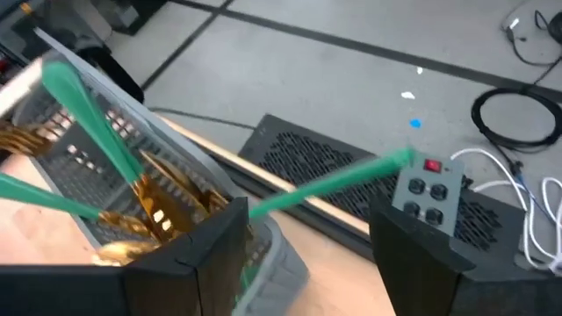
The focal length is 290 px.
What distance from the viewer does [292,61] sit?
5.133 ft

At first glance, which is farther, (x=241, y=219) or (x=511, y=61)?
(x=511, y=61)

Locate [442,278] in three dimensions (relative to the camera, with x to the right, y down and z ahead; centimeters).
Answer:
(3.6, 2.7, 6.4)

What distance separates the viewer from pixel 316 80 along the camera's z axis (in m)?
1.455

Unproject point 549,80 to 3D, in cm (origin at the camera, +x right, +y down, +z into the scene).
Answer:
(109.1, -32.5, 114.2)

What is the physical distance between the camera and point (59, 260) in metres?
0.364

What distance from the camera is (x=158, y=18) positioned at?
216.4 cm

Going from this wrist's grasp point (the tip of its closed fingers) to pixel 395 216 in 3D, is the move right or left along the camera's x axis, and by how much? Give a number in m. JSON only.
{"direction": "right", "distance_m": 0.024}

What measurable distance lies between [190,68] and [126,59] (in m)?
0.608

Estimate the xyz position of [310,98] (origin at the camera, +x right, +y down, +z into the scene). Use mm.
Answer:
(141, -303, 1404)

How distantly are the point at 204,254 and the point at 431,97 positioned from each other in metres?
1.408

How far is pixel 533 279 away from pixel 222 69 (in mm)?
1766

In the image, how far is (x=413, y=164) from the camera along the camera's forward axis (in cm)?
51.4

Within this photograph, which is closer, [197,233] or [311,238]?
[197,233]

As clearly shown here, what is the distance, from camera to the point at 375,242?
9.6 cm

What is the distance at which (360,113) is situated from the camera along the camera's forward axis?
4.242 feet

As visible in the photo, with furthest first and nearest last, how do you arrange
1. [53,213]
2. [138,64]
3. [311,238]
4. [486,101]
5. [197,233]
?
[138,64] → [486,101] → [53,213] → [311,238] → [197,233]

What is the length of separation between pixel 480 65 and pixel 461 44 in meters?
0.158

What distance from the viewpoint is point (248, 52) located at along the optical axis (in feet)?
5.561

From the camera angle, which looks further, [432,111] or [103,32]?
[103,32]

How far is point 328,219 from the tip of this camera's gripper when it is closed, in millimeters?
186

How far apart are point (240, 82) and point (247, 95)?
11.9 centimetres

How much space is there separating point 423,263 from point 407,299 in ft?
0.047

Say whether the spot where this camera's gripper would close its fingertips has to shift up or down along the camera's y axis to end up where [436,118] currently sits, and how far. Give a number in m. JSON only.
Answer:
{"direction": "up", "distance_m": 0.192}

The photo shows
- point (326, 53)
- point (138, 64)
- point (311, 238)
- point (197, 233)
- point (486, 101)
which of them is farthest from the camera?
point (138, 64)

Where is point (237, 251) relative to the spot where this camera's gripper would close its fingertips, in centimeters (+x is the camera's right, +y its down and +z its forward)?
(-2.4, 0.9, -2.5)

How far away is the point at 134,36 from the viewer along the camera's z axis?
211.3 centimetres
